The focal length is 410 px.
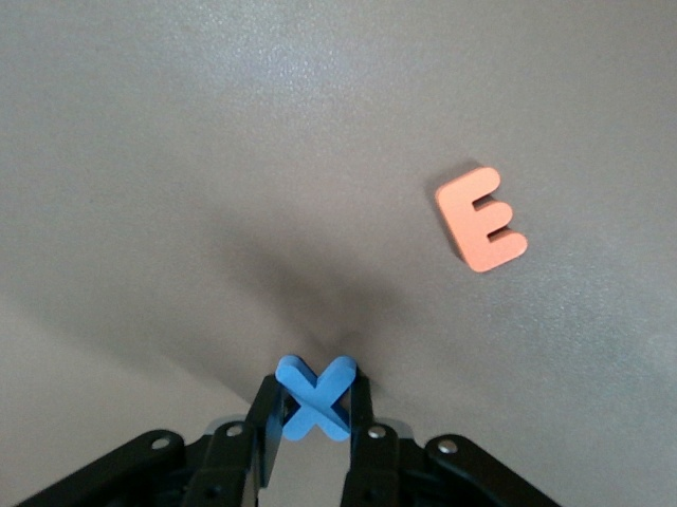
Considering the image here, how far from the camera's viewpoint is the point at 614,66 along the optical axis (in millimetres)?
127

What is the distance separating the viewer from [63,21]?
0.135 m

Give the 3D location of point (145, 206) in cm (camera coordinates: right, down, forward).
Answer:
(-7.1, -1.9, 14.7)

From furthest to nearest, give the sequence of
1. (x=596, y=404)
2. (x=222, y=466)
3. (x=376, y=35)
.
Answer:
(x=596, y=404), (x=376, y=35), (x=222, y=466)

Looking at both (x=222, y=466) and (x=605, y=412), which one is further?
(x=605, y=412)

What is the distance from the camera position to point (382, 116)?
0.135 m

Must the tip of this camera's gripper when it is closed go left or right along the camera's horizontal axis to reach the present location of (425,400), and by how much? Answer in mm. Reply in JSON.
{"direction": "right", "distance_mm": 43}

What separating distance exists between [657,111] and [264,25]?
0.128 meters

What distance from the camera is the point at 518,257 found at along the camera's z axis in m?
0.142

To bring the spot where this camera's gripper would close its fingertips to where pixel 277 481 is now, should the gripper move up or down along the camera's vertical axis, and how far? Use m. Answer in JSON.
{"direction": "down", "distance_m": 0.031}

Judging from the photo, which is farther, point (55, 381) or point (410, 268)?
point (55, 381)

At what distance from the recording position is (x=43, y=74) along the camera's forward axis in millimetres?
139

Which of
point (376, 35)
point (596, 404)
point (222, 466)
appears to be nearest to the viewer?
point (222, 466)

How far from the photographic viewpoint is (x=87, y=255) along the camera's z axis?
153 mm

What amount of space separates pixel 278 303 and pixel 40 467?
0.132m

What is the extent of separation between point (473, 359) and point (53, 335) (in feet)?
0.538

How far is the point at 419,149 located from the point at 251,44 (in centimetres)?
6.5

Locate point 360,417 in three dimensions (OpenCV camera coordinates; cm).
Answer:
(0.6, 5.1, 13.0)

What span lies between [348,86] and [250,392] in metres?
0.119

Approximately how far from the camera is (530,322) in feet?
0.483

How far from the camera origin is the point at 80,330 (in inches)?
6.30

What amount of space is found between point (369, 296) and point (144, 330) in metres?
0.088

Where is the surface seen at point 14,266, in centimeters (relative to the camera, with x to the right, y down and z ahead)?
(-12.6, 0.3, 15.6)

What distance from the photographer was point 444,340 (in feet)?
0.496

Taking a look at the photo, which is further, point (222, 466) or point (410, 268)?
point (410, 268)

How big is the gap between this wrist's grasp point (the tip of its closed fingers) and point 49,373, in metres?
0.110

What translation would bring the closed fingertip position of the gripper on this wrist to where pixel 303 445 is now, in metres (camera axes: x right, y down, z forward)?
(-0.005, 0.014, 0.001)
